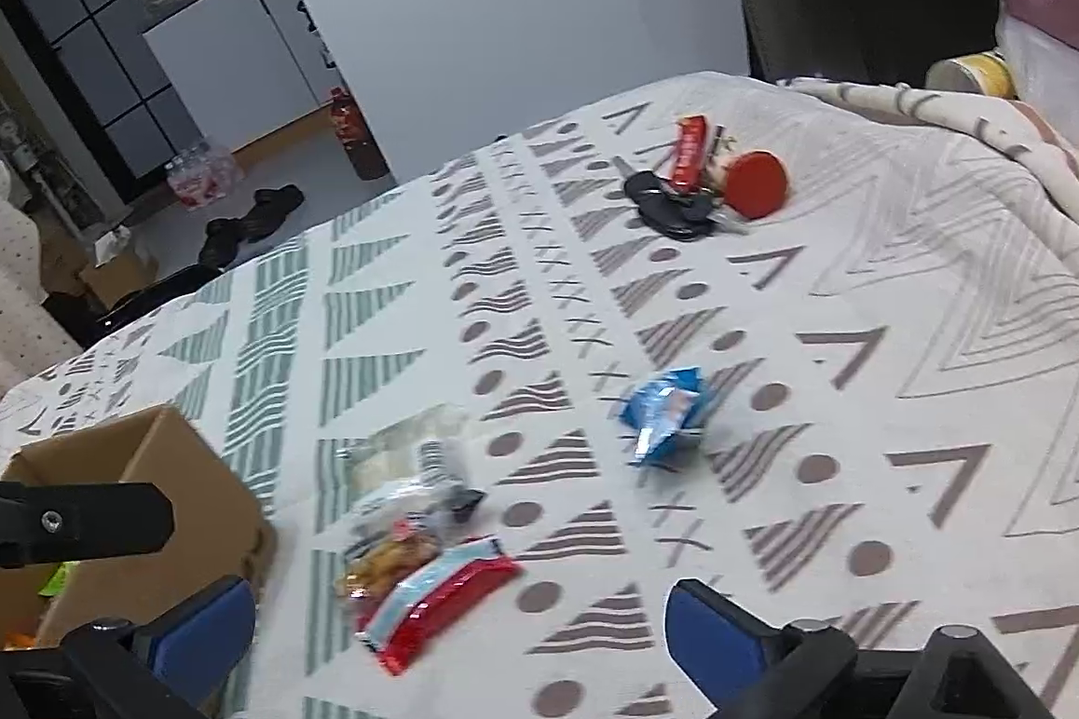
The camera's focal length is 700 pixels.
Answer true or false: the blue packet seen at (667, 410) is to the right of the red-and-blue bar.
true
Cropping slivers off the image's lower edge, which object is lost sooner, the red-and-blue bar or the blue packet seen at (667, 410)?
the red-and-blue bar
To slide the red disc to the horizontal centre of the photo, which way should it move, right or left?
left
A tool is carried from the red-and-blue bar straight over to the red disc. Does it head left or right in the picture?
right
